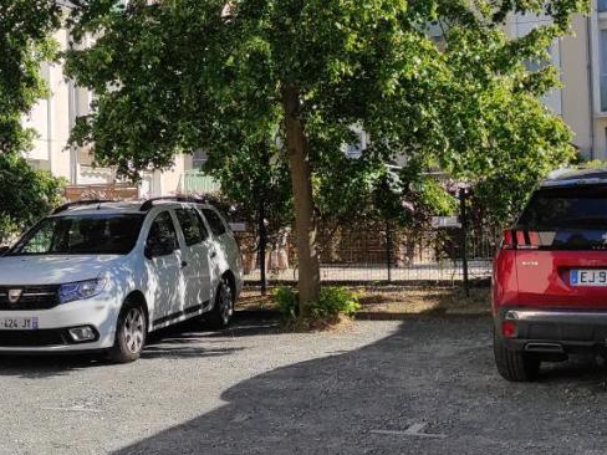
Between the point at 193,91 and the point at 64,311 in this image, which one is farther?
the point at 193,91

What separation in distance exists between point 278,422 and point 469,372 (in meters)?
2.70

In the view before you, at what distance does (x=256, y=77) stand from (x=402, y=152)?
3.30 meters

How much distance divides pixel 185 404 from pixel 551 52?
24.6m

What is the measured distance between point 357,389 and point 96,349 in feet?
9.37

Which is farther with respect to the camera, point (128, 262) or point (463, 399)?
point (128, 262)

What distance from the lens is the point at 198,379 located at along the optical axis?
33.3 ft

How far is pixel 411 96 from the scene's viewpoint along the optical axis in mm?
12892

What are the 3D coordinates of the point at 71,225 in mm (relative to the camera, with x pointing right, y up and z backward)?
(-2669, 16, -12281)

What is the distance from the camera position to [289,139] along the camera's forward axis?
14.4 metres

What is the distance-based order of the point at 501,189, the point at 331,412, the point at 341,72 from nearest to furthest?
the point at 331,412
the point at 341,72
the point at 501,189

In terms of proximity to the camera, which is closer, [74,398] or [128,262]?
[74,398]

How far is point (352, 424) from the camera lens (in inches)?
319

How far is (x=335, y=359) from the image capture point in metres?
11.4

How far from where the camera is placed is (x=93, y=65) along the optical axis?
12827mm

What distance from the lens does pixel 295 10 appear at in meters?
12.2

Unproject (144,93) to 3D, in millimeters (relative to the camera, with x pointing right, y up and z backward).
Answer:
(-1919, 1622, -12981)

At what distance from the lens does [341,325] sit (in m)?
14.2

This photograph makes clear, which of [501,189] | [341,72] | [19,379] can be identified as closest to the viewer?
[19,379]

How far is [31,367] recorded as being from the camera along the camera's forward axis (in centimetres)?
1107

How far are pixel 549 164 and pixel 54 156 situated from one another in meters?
20.0

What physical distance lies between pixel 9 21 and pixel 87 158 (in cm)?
1953

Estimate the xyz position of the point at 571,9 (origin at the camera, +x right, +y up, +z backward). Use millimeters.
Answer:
(3239, 2686, -13811)
